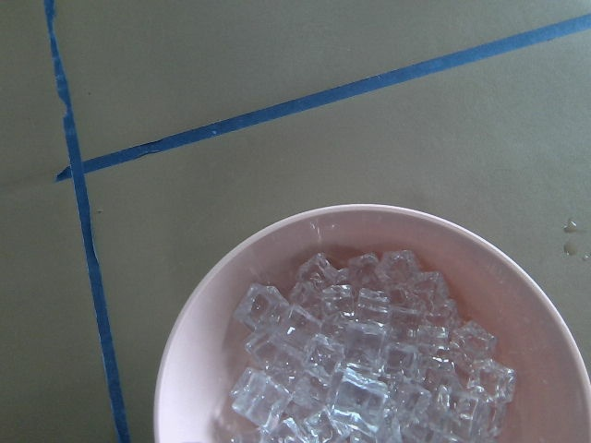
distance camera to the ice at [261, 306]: 10.4 in.
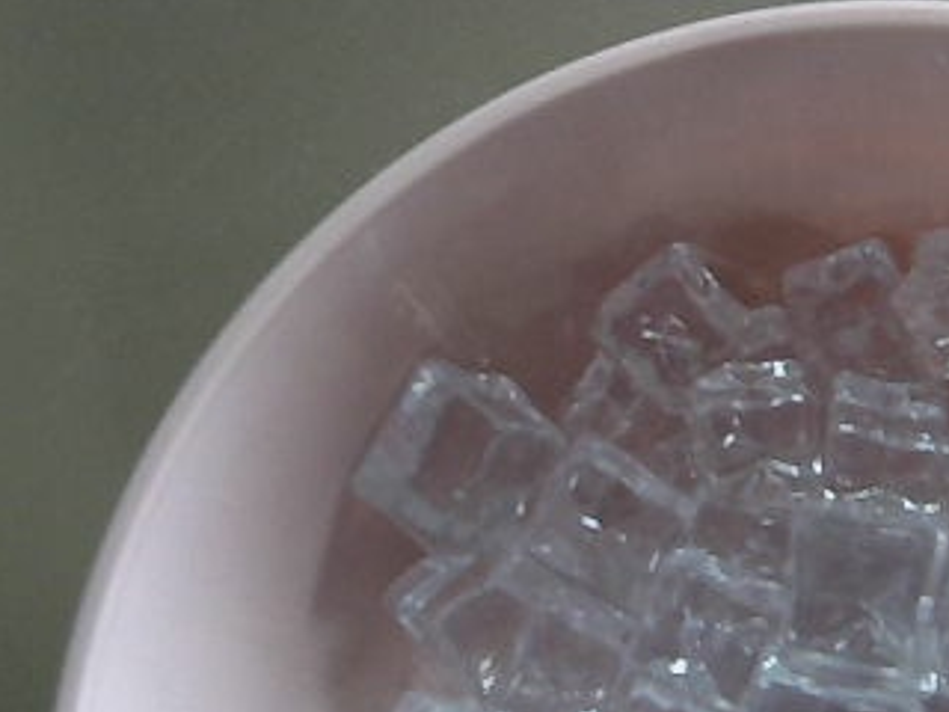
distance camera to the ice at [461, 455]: 8.7 in.
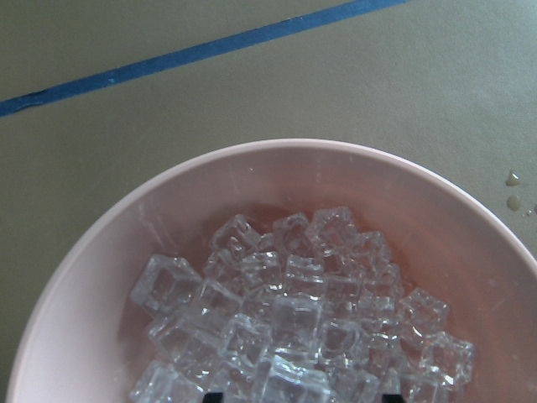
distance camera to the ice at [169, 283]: 7.6 in.
